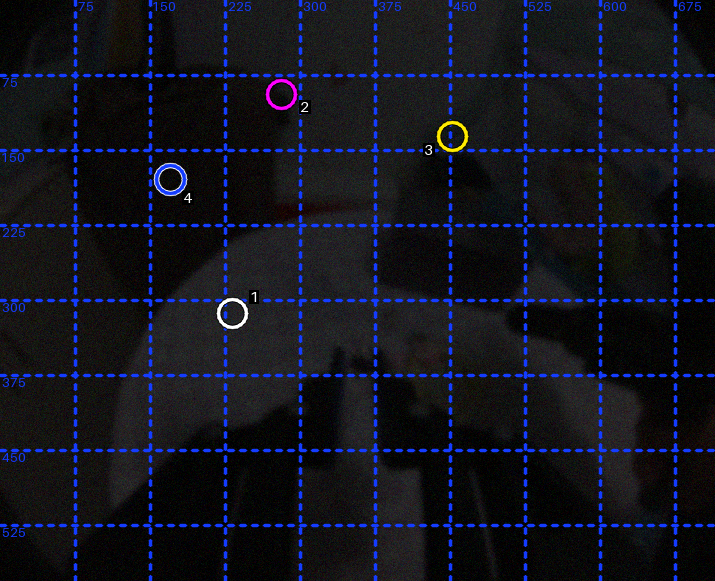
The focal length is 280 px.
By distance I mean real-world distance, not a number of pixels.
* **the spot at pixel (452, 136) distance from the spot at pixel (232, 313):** 146 cm
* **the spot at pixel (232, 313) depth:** 21 cm
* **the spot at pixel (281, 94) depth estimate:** 86 cm
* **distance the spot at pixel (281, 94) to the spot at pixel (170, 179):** 67 cm
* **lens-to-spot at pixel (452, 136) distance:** 125 cm
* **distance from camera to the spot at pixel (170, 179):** 46 cm
